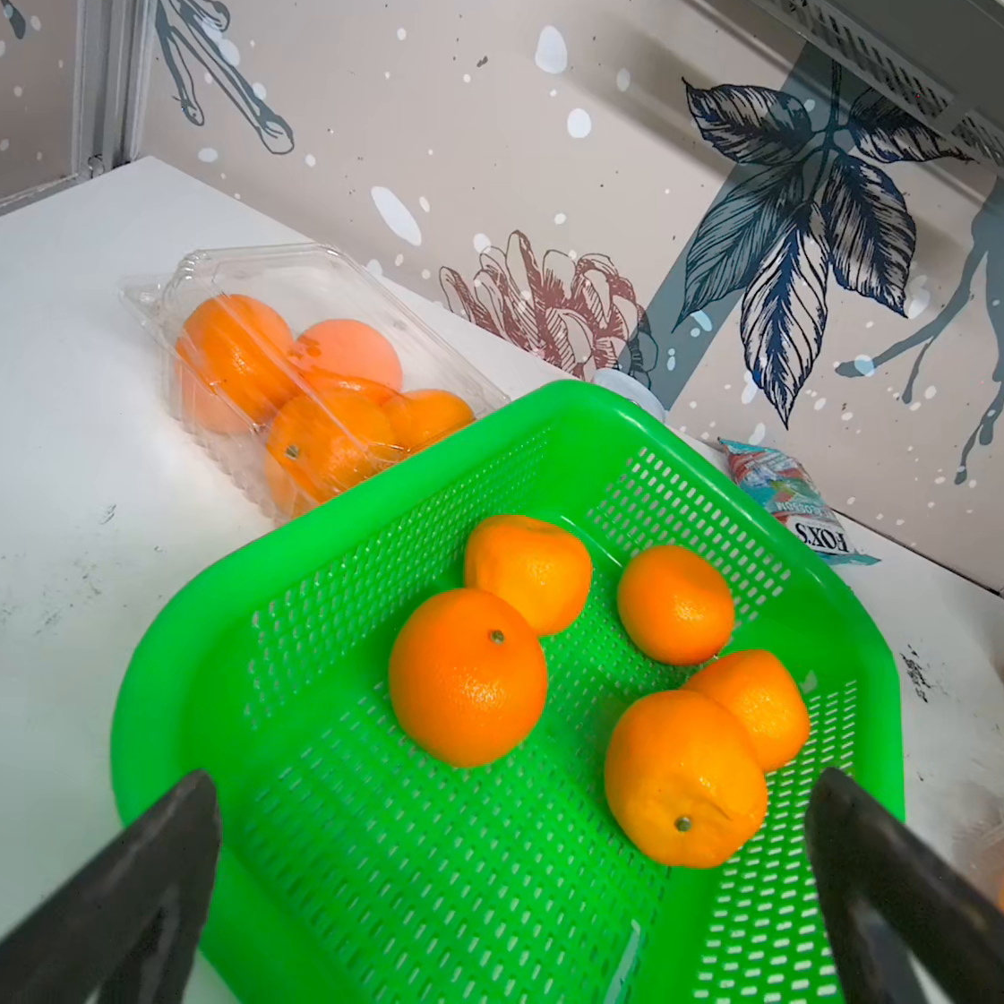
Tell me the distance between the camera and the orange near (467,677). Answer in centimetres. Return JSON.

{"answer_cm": 26.4}

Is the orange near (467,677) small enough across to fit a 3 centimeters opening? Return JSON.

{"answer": false}

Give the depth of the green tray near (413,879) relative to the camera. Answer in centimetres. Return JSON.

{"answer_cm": 25.5}

